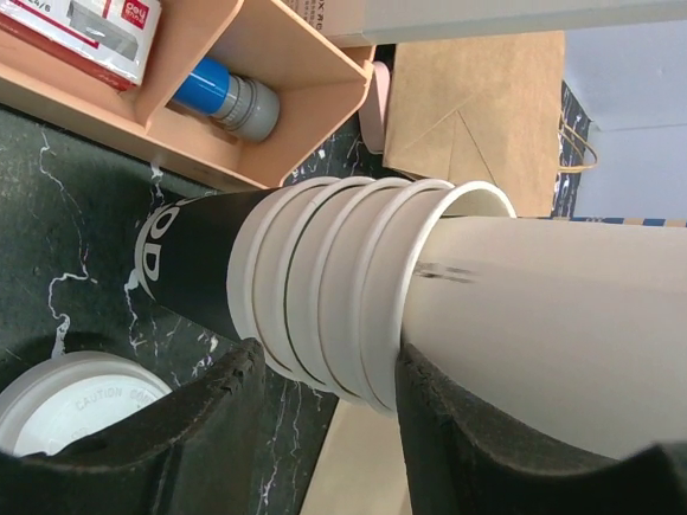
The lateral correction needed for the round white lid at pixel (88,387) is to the left.
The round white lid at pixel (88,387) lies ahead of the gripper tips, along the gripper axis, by 1 in.
